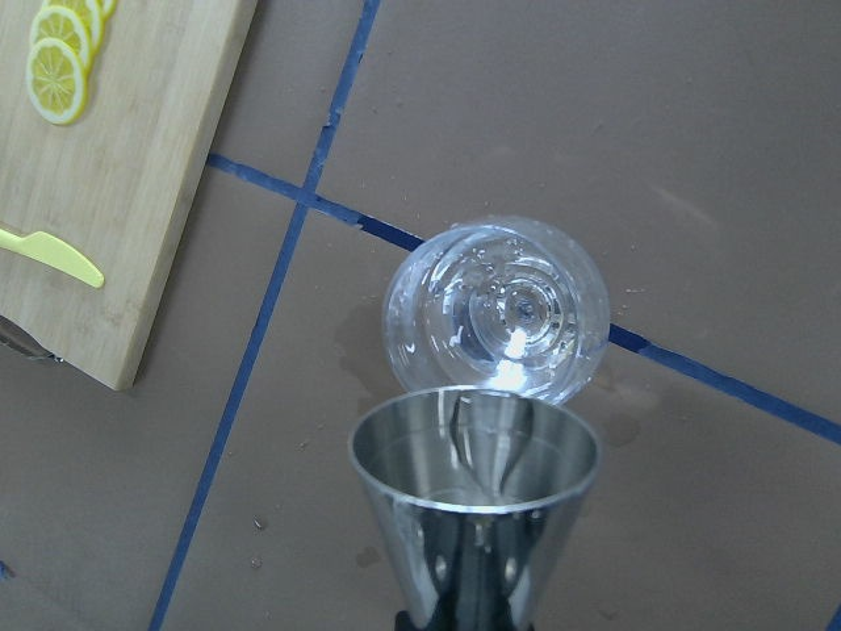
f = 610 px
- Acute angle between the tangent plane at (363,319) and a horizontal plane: 0 degrees
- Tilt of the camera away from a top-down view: 18 degrees
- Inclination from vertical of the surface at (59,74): 80 degrees
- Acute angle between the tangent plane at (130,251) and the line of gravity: 90 degrees
